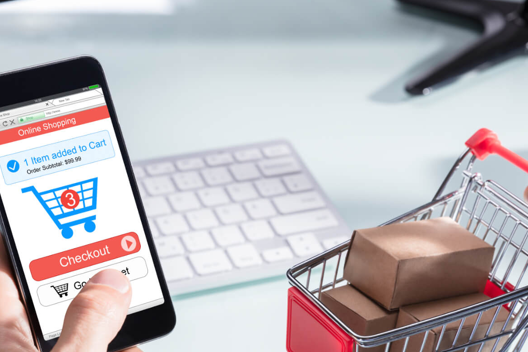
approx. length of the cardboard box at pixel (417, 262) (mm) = 63
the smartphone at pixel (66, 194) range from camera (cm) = 52.8
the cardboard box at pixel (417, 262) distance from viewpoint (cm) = 49.5
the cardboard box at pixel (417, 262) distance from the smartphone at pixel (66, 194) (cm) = 15.8
